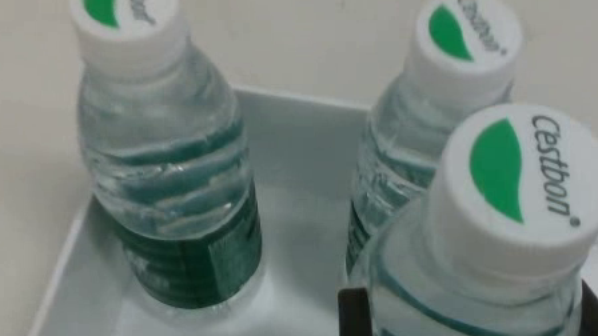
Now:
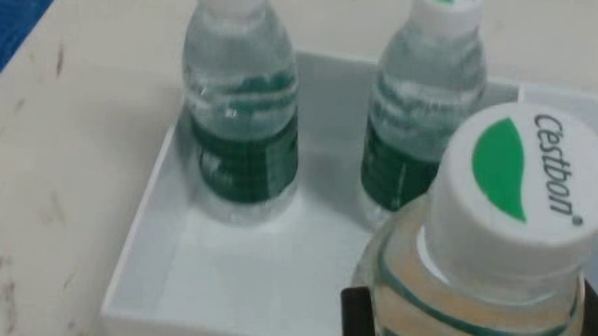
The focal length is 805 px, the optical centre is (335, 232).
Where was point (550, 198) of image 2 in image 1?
moved
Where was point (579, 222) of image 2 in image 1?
moved
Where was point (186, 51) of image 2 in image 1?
[78, 123]
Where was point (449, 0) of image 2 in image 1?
[464, 55]
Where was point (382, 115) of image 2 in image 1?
[370, 202]
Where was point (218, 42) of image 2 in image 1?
[119, 114]
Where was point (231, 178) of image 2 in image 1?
[164, 280]
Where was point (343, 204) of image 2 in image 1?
[327, 289]
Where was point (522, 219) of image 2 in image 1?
moved
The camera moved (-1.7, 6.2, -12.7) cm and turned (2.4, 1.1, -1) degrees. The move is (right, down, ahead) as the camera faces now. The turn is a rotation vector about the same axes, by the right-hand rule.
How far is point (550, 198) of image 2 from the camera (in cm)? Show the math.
Same point in image 1: it moved, so can't triangulate
Depth ~ 13.7 cm
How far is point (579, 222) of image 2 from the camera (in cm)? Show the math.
Same point in image 1: it moved, so can't triangulate
Depth ~ 13.5 cm
